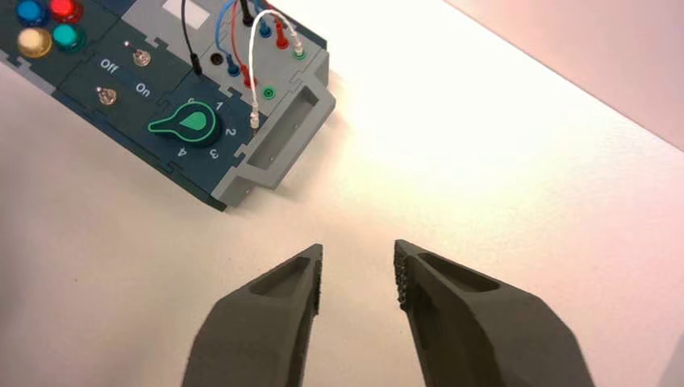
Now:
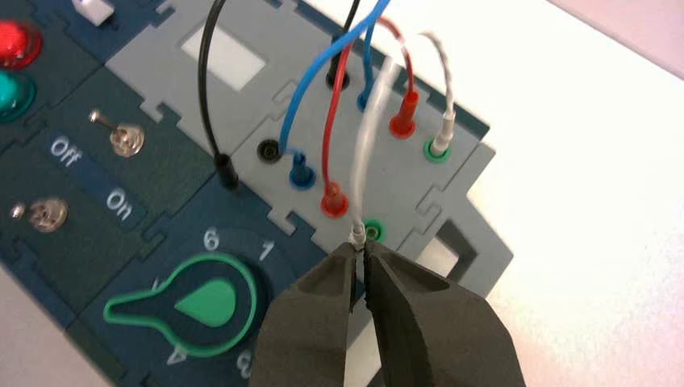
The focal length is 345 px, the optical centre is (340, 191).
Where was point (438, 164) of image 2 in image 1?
[300, 60]
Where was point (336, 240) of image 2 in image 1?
[252, 98]
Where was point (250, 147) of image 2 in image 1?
[206, 57]
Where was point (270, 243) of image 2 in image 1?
[221, 102]
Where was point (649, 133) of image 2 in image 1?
[445, 47]
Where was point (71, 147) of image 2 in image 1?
[112, 62]
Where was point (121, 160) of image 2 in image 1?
[140, 68]
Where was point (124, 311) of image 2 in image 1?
[157, 127]
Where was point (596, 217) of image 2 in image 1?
[412, 97]
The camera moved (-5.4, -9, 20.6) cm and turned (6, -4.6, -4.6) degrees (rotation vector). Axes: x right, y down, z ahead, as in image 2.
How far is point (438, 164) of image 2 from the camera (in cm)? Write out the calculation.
In image 1: (300, 60)
Lens distortion: small
With the camera's turn undone = (300, 60) rotated by (-6, 4.6, 4.6) degrees = (338, 99)
Parallax in x = 338 - 438 = -100 px
Pixels from centre = 338 - 340 = -2 px
Depth = (focal length * move right - pixels from centre * move ahead) / parallax = (345 * (-5.4) - (-2) * 20.6) / (-100) = (-1863 - (-41.2)) / (-100) = -1821.8 / (-100) = 18.2 cm
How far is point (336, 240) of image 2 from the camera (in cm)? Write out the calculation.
In image 1: (252, 98)
Lens distortion: small
With the camera's turn undone = (252, 98) rotated by (-6, 4.6, 4.6) degrees = (289, 132)
Parallax in y = 132 - 240 = -108 px
Pixels from centre = 132 - 191 = -59 px
Depth = (focal length * move down - pixels from centre * move ahead) / parallax = (345 * (-9) - (-59) * 20.6) / (-108) = (-3105 - (-1215.4)) / (-108) = -1889.6 / (-108) = 17.5 cm
